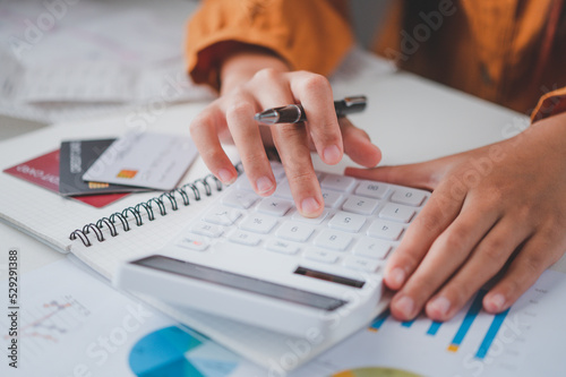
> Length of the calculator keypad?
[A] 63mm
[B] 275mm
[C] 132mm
C
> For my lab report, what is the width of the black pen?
9mm
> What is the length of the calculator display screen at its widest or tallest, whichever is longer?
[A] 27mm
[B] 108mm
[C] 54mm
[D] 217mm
B
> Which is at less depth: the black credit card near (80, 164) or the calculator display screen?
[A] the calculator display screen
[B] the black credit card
A
